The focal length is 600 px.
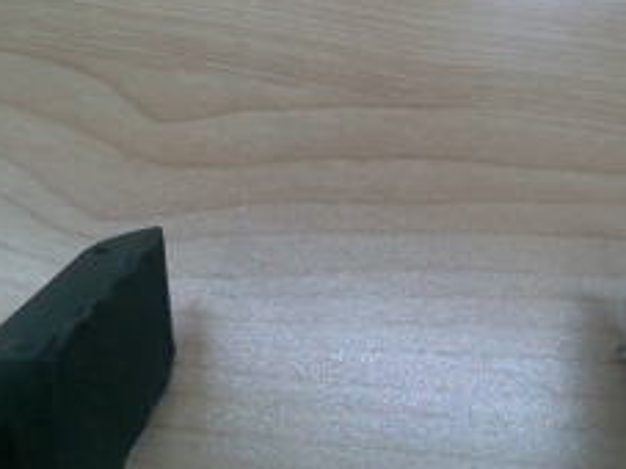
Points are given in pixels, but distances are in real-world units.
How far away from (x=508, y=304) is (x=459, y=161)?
3.2 cm

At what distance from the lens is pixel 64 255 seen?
0.12 metres

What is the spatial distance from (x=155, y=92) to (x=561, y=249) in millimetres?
91

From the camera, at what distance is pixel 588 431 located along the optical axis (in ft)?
0.31

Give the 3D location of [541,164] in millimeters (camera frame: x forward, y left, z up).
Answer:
(120, -47, 14)

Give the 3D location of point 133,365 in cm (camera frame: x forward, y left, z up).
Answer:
(7.8, 2.3, -1.7)

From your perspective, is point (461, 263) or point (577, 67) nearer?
point (461, 263)

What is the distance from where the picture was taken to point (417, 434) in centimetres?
9.7

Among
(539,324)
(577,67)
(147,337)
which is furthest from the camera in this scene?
(577,67)

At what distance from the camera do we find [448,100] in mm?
129

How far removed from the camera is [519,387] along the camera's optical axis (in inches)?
3.92

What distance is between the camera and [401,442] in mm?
97

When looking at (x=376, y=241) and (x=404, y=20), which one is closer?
(x=376, y=241)

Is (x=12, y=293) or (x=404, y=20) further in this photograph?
(x=404, y=20)

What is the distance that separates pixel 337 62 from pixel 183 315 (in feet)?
0.22

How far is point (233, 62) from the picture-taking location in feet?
0.45

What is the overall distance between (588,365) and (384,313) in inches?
1.43

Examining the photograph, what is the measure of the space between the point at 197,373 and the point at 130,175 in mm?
44

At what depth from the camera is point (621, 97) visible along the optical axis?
0.13 meters

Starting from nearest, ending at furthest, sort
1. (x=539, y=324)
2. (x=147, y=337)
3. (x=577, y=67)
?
1. (x=147, y=337)
2. (x=539, y=324)
3. (x=577, y=67)

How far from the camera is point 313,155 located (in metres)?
0.12

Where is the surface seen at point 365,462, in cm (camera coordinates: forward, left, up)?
(9.6, -0.8, -3.6)

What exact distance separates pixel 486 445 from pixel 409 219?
0.141 ft
